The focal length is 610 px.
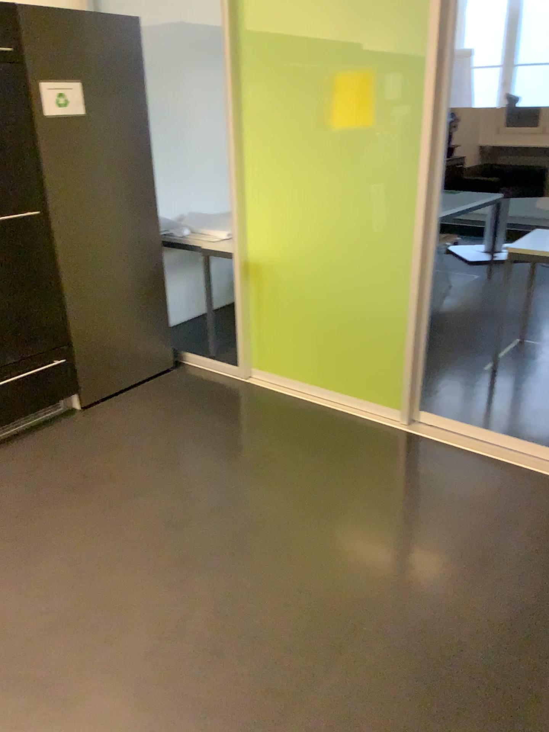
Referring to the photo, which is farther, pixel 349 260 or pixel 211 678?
pixel 349 260

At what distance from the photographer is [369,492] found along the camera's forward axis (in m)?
2.49

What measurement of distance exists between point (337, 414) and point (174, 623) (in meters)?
1.50

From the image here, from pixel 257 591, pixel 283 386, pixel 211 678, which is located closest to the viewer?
pixel 211 678

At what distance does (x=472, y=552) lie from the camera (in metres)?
2.13

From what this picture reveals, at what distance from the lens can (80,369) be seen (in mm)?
3191

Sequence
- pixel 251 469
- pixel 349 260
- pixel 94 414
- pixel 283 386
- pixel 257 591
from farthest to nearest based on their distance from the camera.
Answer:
pixel 283 386
pixel 94 414
pixel 349 260
pixel 251 469
pixel 257 591

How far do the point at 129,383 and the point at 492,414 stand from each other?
1.98 metres

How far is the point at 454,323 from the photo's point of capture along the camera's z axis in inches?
170

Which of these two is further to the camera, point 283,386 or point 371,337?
point 283,386

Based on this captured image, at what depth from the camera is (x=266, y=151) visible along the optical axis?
9.82ft

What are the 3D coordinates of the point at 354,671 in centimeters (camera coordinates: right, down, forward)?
(23, 88, 169)

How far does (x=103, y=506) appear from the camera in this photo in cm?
243

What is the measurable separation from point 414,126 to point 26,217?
1750mm

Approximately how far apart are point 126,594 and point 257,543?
49cm

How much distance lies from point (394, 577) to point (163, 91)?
3452 millimetres

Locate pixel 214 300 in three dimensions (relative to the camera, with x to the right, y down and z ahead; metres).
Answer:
(-0.37, -0.36, 3.79)

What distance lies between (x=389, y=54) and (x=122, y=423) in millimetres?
2093

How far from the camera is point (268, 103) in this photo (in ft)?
9.51

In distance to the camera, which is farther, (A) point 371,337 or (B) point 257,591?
(A) point 371,337

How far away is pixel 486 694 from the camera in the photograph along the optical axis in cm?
162

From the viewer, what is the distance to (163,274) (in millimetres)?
3668

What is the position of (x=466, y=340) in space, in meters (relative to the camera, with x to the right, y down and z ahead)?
(1.28, -0.12, 4.01)
